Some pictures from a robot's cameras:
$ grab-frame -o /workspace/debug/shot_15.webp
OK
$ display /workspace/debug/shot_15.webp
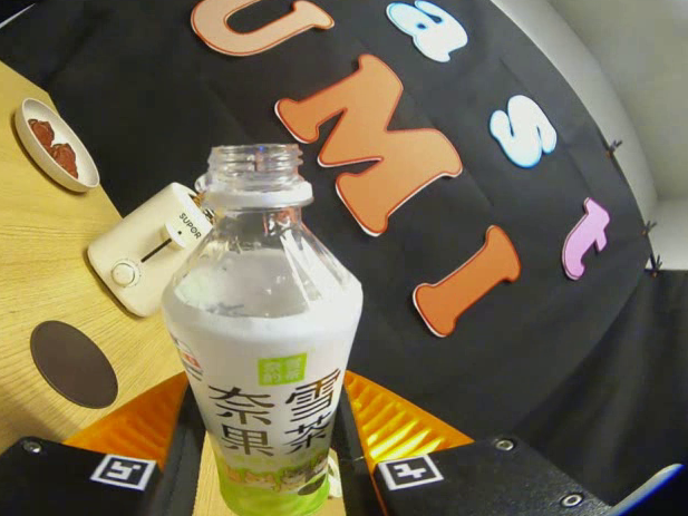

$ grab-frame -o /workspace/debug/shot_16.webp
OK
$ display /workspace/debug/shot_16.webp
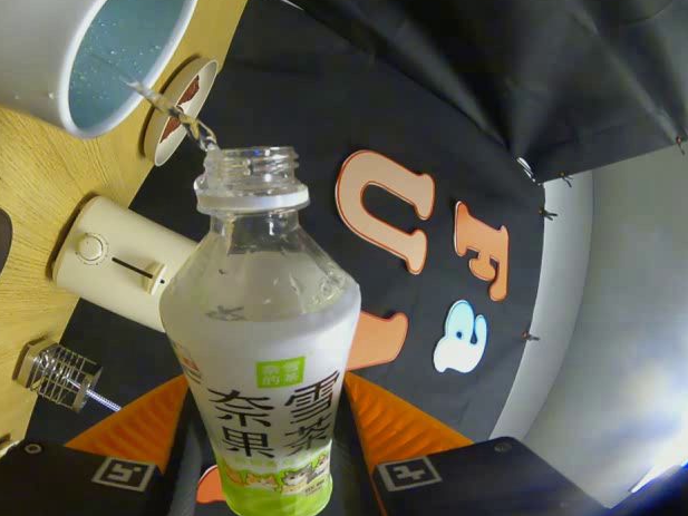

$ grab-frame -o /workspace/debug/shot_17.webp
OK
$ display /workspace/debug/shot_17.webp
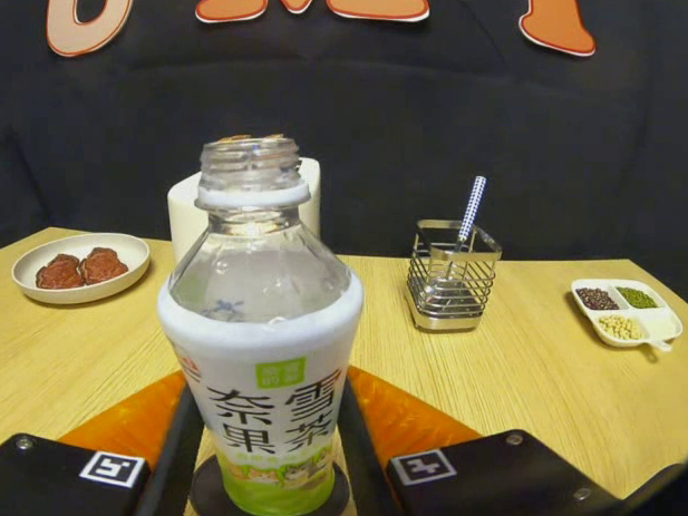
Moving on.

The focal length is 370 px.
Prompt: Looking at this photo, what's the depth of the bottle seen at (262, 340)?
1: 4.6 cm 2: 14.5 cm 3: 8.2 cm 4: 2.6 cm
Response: 3

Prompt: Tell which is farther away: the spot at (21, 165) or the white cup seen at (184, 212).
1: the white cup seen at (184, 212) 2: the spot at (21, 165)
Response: 2

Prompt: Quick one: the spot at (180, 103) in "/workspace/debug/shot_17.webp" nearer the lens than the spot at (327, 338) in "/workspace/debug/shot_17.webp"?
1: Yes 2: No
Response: 2

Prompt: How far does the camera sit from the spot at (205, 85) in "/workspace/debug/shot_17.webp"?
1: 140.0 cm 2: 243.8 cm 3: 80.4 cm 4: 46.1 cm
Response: 4

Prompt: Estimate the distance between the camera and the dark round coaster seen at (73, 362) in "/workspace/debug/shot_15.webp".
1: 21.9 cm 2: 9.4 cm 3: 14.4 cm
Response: 1

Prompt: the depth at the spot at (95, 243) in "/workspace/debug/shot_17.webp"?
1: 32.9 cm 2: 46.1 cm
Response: 2

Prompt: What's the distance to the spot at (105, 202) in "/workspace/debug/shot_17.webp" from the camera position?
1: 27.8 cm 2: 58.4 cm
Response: 2

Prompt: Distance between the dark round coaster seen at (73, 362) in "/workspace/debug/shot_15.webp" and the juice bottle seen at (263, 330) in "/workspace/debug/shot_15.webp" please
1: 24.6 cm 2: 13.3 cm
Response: 1

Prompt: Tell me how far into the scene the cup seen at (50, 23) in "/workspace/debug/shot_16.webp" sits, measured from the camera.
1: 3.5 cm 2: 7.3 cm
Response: 1

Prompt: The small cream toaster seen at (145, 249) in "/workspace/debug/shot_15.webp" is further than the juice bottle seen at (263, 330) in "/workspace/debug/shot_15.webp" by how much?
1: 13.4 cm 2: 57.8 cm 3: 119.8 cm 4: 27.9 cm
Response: 4

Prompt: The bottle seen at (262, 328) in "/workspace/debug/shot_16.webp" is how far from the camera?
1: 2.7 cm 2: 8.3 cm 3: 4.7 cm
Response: 2

